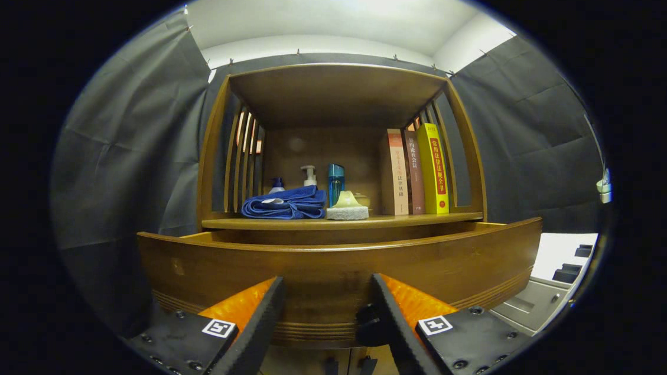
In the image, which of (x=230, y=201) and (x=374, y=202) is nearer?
(x=230, y=201)

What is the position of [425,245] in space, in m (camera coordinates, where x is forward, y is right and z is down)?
(0.149, 0.081, 0.057)

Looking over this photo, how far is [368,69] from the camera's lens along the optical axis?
38.9 centimetres

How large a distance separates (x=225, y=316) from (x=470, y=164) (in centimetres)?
48.4

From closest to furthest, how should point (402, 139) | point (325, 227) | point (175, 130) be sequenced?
point (325, 227)
point (402, 139)
point (175, 130)

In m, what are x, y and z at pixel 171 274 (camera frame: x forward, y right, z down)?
(0.133, -0.176, 0.103)

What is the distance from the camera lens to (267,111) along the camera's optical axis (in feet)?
1.912

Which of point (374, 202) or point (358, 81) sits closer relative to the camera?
point (358, 81)

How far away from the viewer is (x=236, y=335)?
53 millimetres

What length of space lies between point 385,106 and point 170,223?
1.159 metres

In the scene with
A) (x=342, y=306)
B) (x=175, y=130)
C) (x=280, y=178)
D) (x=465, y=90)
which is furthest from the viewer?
(x=465, y=90)

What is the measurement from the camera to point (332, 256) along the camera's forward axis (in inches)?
5.68

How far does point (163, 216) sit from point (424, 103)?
50.49 inches

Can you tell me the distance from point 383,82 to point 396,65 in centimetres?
127.8

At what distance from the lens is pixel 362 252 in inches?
5.74

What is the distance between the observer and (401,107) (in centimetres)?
58.0

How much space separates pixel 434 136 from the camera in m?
0.480

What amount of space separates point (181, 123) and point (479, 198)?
4.674 ft

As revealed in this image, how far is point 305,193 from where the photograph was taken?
478 millimetres

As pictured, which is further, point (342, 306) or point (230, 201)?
point (230, 201)

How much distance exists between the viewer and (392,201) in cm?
53.9

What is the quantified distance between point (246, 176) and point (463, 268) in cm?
56.9

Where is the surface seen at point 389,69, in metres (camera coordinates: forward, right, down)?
(0.385, 0.141, -0.342)
